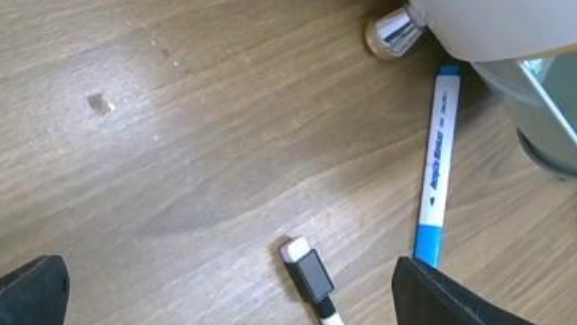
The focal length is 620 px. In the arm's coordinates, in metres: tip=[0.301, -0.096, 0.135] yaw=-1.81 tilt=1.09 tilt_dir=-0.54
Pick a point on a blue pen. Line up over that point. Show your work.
Blue pen: at (449, 78)
Going straight down, the gripper lands at: (98, 274)
Error right in the image ≈ 0.194 m
Error up in the image ≈ 0.109 m
Image right, in the arm's axes = (cos(yaw), sin(yaw)) = (cos(-1.81), sin(-1.81)) = (-0.237, -0.972)
Image up, in the arm's axes = (-sin(yaw), cos(yaw)) = (0.972, -0.237)
Move = error right × image right + error up × image up = 0.194 × (-0.237, -0.972) + 0.109 × (0.972, -0.237) = (0.060, -0.214) m
New position = tip + move = (0.301, -0.096) + (0.060, -0.214) = (0.361, -0.310) m
Length of the move = √(0.060² + (-0.214)²) = 0.222 m
Lined up already (within 0.02 m)? 0.222 ≥ 0.02, so no
